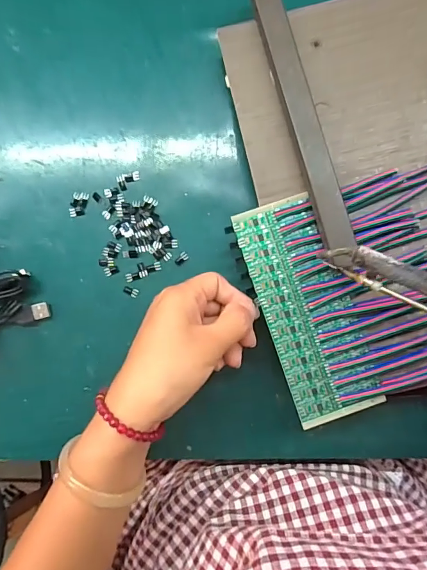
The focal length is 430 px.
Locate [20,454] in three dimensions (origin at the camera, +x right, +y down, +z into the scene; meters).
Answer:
(-0.170, 0.149, 0.378)

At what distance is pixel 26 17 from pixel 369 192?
12.79 inches

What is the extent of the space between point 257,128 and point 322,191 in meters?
0.071

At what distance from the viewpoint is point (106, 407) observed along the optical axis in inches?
10.67

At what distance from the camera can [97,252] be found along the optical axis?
0.355m

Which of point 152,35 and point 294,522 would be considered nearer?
point 294,522

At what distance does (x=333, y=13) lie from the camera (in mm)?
320

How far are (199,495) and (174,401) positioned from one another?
14.8cm

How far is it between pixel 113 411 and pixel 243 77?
0.259 meters

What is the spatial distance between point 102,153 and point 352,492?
33.4 centimetres

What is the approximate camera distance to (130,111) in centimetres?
35.8

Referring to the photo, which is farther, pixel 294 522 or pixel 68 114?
pixel 68 114

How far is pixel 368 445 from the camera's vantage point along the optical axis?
343 millimetres

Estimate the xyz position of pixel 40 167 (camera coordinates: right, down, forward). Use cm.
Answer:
(-14.6, -9.9, 35.8)

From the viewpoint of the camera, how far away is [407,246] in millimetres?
319

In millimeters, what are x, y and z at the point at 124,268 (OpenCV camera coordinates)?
(-74, -14, 354)

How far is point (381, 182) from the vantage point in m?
0.317

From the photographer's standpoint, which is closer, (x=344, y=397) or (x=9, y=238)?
(x=344, y=397)

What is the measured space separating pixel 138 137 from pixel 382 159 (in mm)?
197

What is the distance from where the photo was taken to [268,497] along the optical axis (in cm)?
33.0

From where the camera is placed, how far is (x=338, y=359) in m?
0.315
